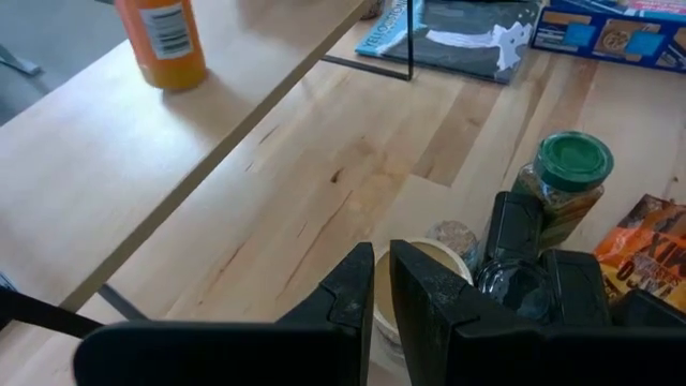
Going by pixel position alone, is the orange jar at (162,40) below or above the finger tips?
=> Above.
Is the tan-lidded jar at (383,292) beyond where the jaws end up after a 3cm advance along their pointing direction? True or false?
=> True.
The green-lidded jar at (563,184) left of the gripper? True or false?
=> False.
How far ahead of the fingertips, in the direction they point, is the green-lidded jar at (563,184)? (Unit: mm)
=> 119mm.
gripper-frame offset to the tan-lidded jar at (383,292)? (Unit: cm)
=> 1.1cm right, 6.0cm down, 6.5cm forward.
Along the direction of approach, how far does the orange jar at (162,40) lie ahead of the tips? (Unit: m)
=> 0.167m.
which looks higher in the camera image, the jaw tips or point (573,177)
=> Point (573,177).
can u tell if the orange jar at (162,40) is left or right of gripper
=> Left.
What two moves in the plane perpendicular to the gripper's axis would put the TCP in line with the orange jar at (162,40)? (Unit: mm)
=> 139mm left, 76mm up.
